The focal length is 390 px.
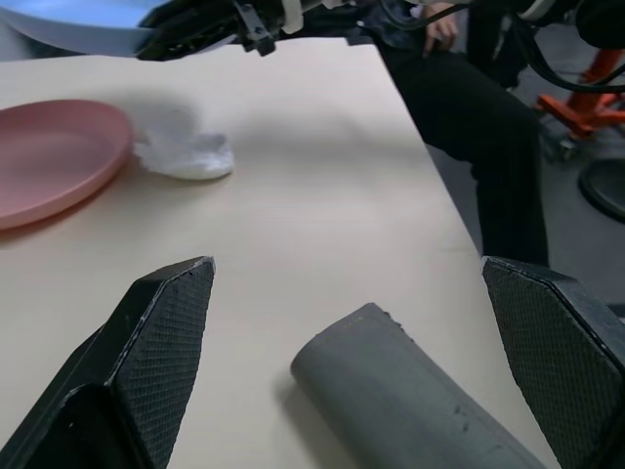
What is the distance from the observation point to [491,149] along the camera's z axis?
0.842m

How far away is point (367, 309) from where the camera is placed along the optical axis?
201mm

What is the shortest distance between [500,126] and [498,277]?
2.763 ft

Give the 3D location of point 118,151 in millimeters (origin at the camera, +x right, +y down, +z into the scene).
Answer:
(-171, -74, 337)

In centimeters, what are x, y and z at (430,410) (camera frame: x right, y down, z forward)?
(4.9, 7.3, 16.0)

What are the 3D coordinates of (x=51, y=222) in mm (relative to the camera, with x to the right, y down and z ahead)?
(-208, -11, 303)

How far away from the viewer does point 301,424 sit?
0.190 meters

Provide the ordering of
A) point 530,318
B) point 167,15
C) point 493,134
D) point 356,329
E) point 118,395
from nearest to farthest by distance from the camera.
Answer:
point 118,395 < point 530,318 < point 356,329 < point 167,15 < point 493,134

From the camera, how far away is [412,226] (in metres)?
0.285

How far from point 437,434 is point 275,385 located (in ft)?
0.281

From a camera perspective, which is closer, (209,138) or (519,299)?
(519,299)

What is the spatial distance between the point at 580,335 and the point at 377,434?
11.3cm

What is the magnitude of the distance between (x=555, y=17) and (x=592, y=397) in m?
0.317

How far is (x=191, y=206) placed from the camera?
1.016ft

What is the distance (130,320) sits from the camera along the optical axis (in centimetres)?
6.5

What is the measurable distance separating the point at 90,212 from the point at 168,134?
8.9 centimetres

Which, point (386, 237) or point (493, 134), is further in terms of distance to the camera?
point (493, 134)

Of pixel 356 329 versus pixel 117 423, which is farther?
pixel 356 329

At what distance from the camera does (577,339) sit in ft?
0.214

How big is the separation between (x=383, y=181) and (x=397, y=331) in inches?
6.38

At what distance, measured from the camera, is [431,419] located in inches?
6.23

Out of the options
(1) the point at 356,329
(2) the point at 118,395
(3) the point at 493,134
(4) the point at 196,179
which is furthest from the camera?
(3) the point at 493,134

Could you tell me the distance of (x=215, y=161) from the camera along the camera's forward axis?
13.06 inches
